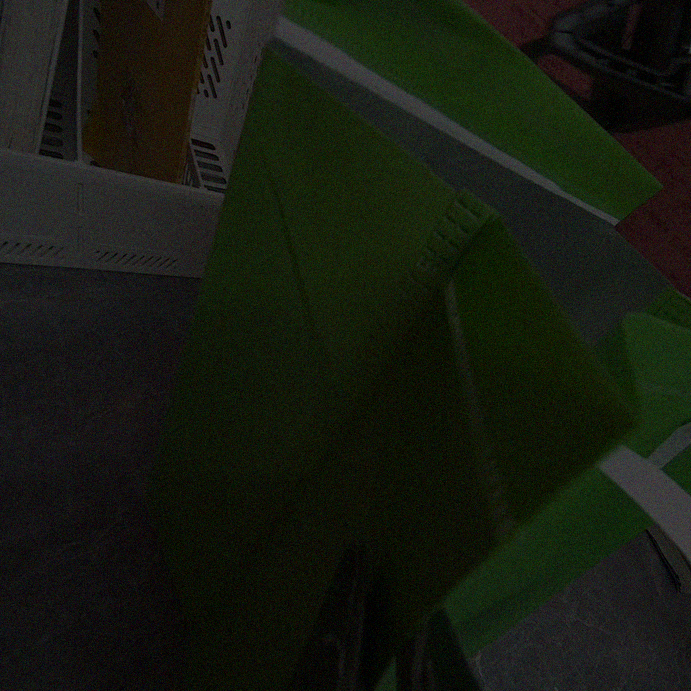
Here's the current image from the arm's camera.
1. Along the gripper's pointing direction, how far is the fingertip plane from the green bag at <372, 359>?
It's 3.5 cm.
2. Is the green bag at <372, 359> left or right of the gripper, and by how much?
0.3 cm left.
